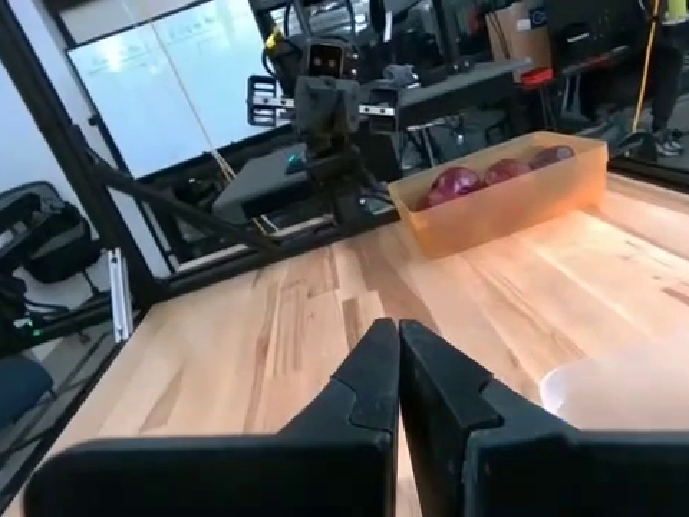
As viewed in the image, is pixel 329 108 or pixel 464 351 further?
pixel 329 108

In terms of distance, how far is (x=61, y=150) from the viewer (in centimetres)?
68.1

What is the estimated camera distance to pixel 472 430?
0.195 ft

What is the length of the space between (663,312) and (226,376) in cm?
40.2

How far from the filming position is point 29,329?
30.97 inches

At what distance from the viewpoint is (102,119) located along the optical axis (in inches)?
132.95

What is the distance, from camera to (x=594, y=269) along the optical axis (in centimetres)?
43.6

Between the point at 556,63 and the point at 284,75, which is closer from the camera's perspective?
the point at 284,75

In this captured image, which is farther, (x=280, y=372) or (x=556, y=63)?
(x=556, y=63)

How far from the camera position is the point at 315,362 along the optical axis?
0.454 meters

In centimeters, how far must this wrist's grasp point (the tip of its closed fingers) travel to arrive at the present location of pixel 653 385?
24.8

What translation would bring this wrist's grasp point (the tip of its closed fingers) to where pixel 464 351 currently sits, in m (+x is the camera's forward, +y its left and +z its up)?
(0.284, -0.088, -0.060)

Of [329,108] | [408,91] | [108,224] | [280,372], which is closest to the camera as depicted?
[280,372]

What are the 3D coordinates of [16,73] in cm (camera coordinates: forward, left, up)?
(64.3, 44.7, 25.1)

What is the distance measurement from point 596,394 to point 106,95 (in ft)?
12.417

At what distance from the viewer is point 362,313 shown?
1.677 ft

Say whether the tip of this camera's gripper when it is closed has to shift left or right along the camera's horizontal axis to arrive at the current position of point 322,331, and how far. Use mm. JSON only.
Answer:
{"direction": "left", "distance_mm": 38}

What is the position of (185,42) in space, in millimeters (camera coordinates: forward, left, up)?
(3280, 1109, 1513)

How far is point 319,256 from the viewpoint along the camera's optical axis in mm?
732

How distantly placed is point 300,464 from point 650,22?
9.313ft

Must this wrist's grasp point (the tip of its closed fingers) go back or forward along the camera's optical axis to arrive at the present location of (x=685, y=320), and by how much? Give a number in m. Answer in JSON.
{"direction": "forward", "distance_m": 0.224}

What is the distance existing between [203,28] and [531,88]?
227.6cm

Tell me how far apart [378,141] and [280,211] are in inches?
10.96

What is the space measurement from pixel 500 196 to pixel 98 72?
3.557 m

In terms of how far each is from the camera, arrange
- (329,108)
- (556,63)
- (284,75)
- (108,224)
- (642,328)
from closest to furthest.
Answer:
1. (642,328)
2. (329,108)
3. (284,75)
4. (108,224)
5. (556,63)

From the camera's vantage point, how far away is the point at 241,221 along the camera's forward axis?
43.90 inches

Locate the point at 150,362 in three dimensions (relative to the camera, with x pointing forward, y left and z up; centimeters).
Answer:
(57.8, 23.9, -12.9)
